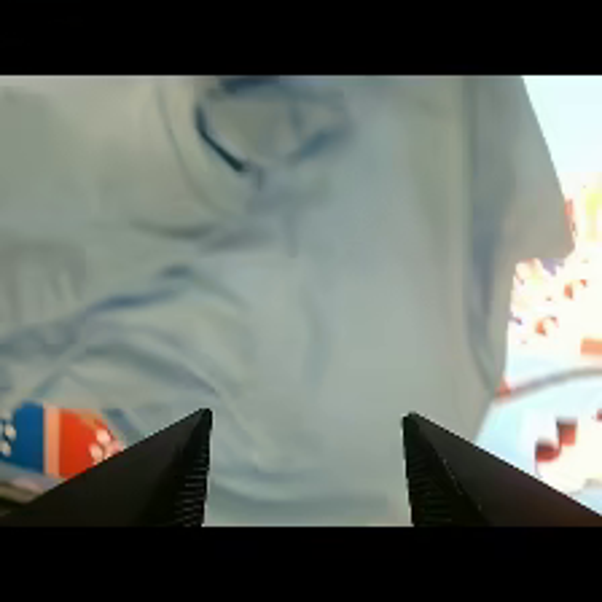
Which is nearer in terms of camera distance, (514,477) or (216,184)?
(514,477)

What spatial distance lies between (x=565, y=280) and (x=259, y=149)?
216mm

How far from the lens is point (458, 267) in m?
0.399

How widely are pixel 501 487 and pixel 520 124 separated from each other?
0.316m

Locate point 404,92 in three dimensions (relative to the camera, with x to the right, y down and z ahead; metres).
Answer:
(0.088, -0.151, 0.385)

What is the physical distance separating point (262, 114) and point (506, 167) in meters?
0.163

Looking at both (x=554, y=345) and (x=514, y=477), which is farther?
(x=554, y=345)

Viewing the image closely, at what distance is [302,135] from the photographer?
41.4 cm

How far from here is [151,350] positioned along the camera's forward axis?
49.1 centimetres

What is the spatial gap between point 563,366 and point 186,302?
0.871 ft

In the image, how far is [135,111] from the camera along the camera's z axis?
44.7 centimetres

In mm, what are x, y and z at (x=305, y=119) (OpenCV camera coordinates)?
(28, -144, 411)

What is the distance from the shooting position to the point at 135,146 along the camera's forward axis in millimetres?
452

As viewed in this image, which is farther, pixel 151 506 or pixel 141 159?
pixel 141 159

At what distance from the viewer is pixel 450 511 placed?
12.9 cm

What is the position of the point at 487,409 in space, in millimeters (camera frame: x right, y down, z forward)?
(149, 50, 411)

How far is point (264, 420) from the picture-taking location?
1.562 feet

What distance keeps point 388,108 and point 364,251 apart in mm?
91

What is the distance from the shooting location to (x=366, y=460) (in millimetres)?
453

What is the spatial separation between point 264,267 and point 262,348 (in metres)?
0.061

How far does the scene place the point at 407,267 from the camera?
0.412 m
